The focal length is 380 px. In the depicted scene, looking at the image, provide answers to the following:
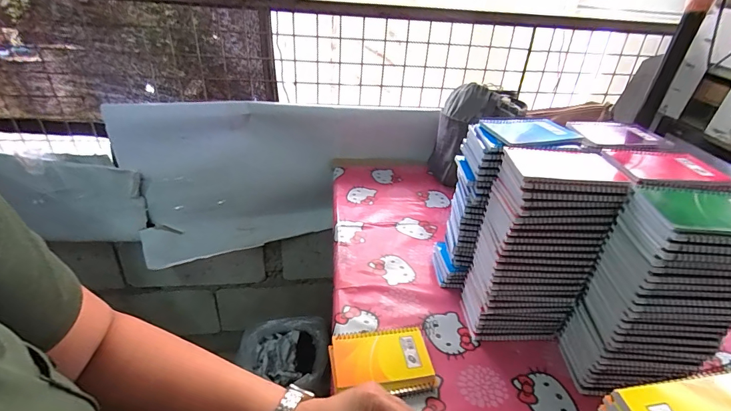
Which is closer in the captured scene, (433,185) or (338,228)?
(338,228)

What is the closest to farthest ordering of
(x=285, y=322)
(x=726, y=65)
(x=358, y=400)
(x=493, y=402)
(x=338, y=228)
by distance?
(x=358, y=400), (x=493, y=402), (x=338, y=228), (x=726, y=65), (x=285, y=322)

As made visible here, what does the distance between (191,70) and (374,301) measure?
720mm

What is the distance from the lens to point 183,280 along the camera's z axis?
1157 millimetres

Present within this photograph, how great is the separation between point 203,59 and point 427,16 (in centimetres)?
55.3

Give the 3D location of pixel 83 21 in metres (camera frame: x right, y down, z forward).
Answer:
(-0.608, -0.398, 0.838)

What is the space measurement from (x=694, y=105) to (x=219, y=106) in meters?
1.233

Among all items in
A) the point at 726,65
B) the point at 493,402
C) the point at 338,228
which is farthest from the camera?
the point at 726,65

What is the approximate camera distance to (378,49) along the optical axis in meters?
1.591

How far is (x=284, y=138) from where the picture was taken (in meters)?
1.025

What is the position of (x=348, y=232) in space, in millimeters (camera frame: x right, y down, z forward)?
(-36, 56, 791)

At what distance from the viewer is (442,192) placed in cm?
94.9

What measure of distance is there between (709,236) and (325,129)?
32.90 inches

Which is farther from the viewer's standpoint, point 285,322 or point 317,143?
point 285,322

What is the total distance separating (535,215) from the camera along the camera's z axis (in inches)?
18.20

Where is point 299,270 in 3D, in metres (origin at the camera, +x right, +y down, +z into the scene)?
(-0.208, 0.207, 1.205)

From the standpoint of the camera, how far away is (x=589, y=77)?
1.047m

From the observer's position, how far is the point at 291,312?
126.7 cm

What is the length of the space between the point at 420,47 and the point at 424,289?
0.617 meters

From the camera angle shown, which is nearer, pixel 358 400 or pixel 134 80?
pixel 358 400

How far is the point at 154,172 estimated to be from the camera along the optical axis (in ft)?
3.278

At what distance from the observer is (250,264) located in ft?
3.836

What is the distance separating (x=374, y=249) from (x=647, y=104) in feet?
2.536
